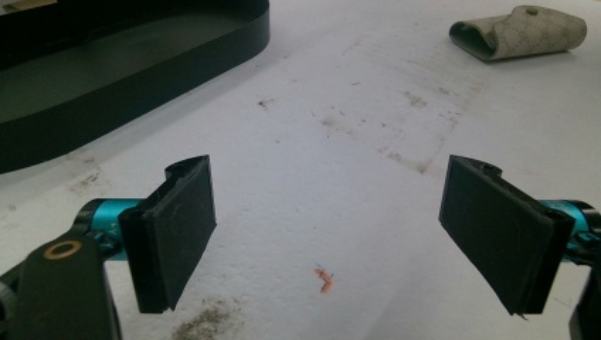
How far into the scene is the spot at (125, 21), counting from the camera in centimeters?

31

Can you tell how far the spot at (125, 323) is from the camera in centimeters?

12

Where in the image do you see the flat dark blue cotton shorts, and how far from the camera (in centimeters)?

not in view

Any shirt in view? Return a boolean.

false

